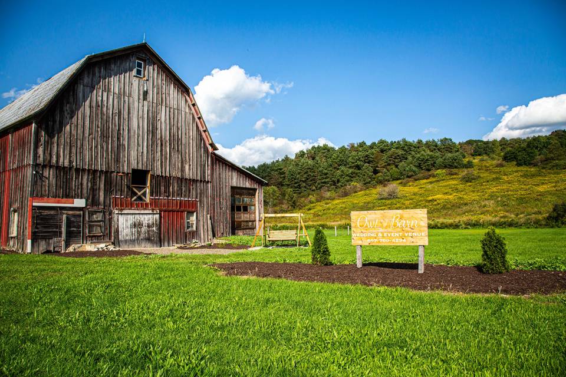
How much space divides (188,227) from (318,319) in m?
20.9

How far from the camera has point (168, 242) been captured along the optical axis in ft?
77.6

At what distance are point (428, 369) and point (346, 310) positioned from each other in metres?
2.27

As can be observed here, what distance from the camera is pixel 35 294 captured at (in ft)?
23.3

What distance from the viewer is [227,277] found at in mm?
9641

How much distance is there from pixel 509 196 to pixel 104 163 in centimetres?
5551

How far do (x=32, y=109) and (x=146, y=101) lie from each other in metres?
6.15

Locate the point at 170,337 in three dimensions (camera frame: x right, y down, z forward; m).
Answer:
(-1.46, 1.93, 4.73)

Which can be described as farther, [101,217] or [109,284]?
[101,217]

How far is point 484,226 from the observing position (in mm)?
37938

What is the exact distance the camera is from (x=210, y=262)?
44.9 ft

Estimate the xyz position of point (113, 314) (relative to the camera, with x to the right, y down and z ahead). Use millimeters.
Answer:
(-2699, 2004, 5801)

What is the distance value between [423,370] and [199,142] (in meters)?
24.2

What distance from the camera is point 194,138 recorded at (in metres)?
25.9

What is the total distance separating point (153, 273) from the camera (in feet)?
33.0

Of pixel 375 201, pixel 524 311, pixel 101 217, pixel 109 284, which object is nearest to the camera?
pixel 524 311

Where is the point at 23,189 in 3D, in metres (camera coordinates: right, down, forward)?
(-13.25, 0.08, 18.62)

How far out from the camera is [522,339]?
470 cm

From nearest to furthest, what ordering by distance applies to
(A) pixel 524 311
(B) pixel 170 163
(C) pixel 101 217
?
1. (A) pixel 524 311
2. (C) pixel 101 217
3. (B) pixel 170 163

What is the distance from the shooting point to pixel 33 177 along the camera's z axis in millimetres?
17938

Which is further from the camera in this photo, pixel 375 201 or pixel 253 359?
pixel 375 201

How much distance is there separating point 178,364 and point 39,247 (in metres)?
17.8

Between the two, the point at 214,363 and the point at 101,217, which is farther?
the point at 101,217
